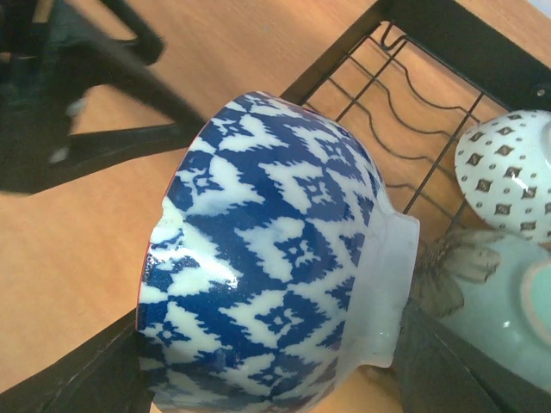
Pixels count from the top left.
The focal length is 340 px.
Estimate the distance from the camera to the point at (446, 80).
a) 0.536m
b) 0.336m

b

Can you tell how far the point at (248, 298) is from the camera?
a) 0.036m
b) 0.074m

b

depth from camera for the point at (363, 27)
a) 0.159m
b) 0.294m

b

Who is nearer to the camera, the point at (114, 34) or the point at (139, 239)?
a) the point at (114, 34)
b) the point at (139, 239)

b

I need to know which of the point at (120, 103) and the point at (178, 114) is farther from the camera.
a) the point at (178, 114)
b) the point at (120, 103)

b

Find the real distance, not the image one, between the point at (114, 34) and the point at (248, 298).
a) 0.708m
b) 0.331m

b

